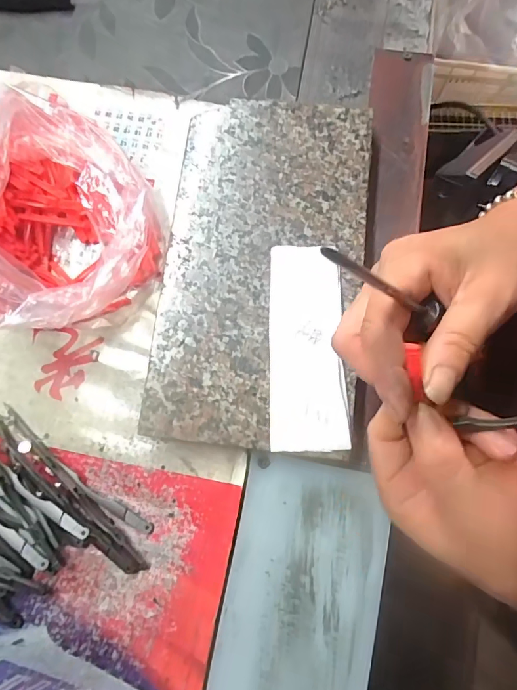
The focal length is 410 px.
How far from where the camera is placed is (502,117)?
0.676 m

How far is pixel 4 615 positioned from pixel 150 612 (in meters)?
0.089

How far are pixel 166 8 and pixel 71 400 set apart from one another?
0.326m

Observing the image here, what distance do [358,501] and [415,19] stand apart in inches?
14.79

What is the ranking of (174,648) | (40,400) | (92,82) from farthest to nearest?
(92,82), (40,400), (174,648)

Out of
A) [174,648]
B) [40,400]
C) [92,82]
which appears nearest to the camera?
[174,648]

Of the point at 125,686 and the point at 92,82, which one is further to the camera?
the point at 92,82

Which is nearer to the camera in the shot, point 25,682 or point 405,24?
point 25,682

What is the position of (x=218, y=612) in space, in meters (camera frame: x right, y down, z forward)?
(-0.024, 0.165, 0.260)

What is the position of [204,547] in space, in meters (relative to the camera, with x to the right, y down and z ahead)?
(-0.033, 0.130, 0.269)

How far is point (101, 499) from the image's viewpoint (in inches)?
10.91

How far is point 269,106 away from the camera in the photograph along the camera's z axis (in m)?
0.287

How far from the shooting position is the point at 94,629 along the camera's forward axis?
0.876 feet

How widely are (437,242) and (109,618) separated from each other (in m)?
0.294

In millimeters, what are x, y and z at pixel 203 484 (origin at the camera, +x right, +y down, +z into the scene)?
(-35, 92, 275)

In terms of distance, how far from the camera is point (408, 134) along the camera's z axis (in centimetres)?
30.1

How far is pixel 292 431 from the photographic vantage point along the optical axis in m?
0.250

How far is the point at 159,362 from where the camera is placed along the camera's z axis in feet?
0.875

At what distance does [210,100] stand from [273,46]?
0.228 ft

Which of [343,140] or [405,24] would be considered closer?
[343,140]

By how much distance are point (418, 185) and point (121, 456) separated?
0.286 metres

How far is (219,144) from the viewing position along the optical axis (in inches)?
11.28

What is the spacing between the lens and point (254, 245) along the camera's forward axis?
0.897ft
